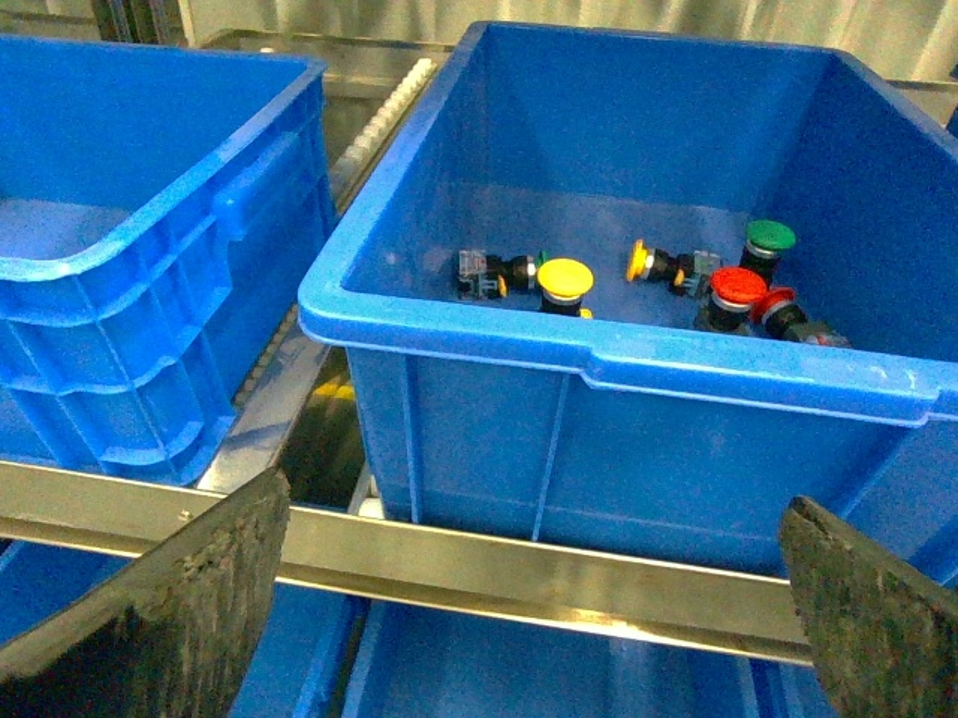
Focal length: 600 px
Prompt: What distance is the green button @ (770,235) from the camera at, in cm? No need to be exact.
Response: 49 cm

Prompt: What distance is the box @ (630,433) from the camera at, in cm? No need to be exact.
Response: 25 cm

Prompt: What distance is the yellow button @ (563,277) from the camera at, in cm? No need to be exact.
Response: 43 cm

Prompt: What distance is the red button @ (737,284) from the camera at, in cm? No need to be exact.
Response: 45 cm

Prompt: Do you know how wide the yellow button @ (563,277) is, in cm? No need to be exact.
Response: 4 cm

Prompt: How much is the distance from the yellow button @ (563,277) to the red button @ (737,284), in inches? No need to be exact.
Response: 5 in

